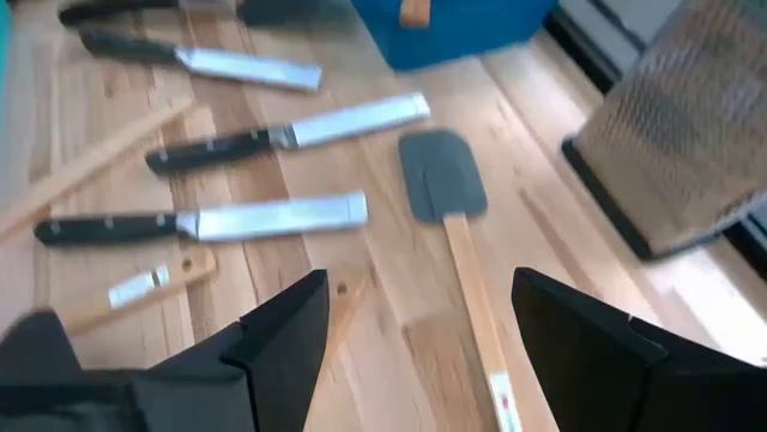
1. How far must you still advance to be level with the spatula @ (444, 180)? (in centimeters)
21.3cm in the pointing direction.
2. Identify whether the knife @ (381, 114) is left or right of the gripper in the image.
I'm going with left.
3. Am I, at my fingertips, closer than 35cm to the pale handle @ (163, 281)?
Yes
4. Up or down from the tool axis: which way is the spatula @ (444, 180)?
It's down in the gripper's frame.
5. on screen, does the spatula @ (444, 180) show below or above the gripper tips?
The spatula @ (444, 180) appears above the gripper tips in the picture.
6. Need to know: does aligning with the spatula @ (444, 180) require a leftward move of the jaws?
No
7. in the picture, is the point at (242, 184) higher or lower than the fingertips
The point at (242, 184) is higher in the picture.
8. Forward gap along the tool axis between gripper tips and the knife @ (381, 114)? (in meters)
0.268m more.
